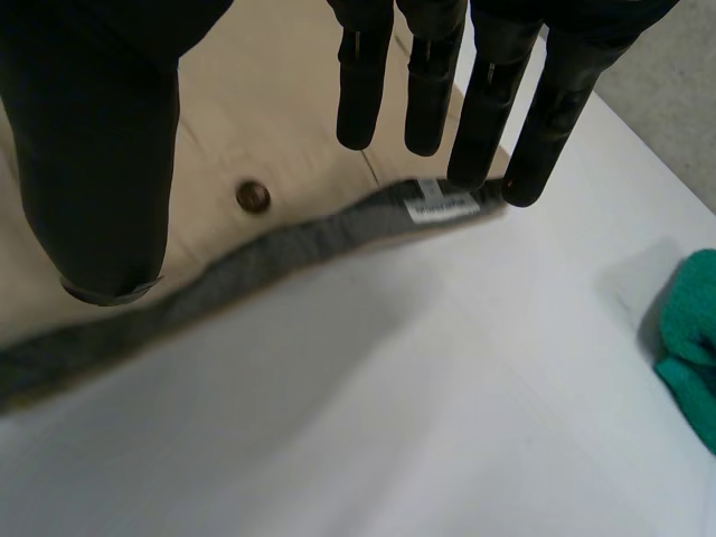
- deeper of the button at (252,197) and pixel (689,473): pixel (689,473)
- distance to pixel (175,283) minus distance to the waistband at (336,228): -0.062 m
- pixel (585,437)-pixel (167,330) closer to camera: pixel (167,330)
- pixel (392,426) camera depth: 0.210 m
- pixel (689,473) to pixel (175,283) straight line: 0.348 m
